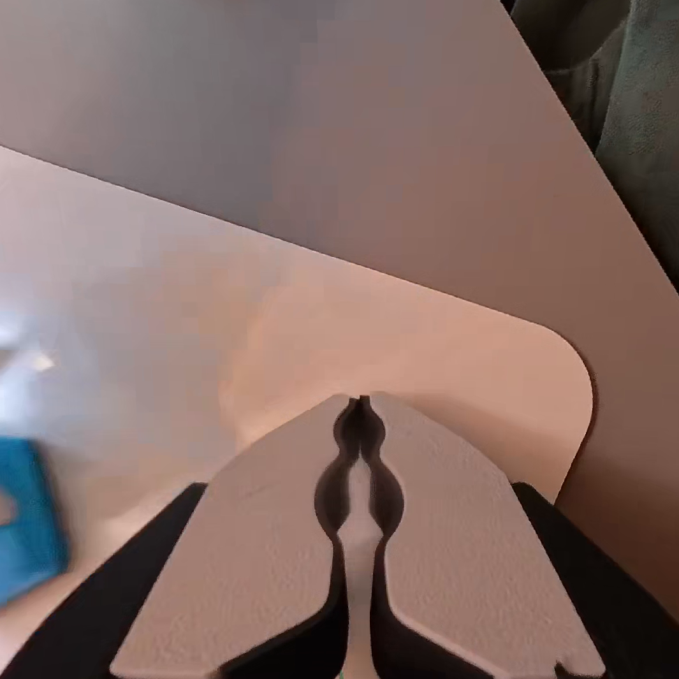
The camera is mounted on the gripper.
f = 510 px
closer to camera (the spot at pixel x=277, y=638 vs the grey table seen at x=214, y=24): the spot at pixel x=277, y=638
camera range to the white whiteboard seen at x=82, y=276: 193mm
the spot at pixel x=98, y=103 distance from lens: 212mm
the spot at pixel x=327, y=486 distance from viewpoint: 92mm
